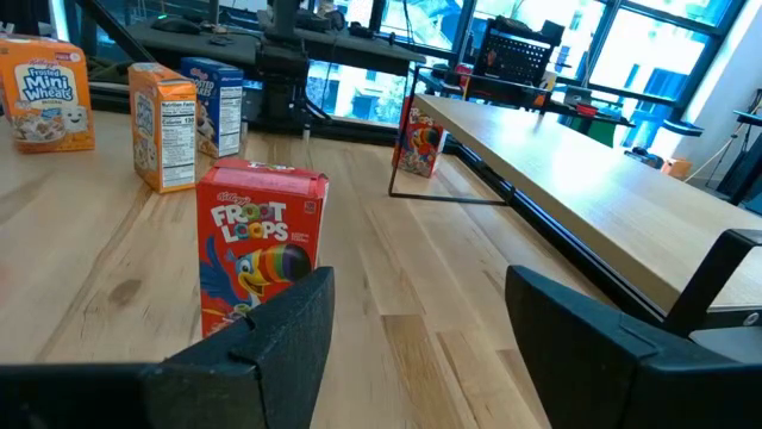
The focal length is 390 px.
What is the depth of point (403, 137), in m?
0.60
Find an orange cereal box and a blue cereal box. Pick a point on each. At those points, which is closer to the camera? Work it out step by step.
Orange cereal box: at (43, 66), depth ≈ 42.3 cm
Blue cereal box: at (218, 78), depth ≈ 50.0 cm
Compare the depths: 42.3 < 50.0
Closer: orange cereal box
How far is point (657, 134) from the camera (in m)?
4.21
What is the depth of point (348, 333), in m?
0.31
